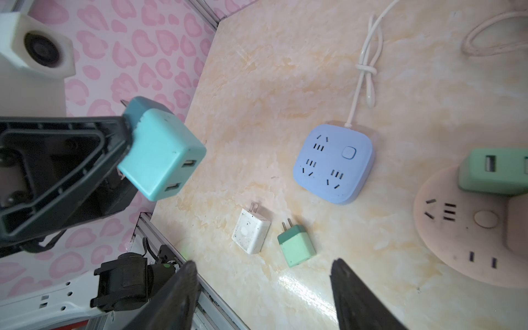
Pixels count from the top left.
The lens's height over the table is 283 millimeters.
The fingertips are 199 millimeters off the table.
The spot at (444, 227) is 29 millimeters above the table.
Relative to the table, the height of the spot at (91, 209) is 247 millimeters.
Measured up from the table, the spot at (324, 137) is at 30 millimeters.
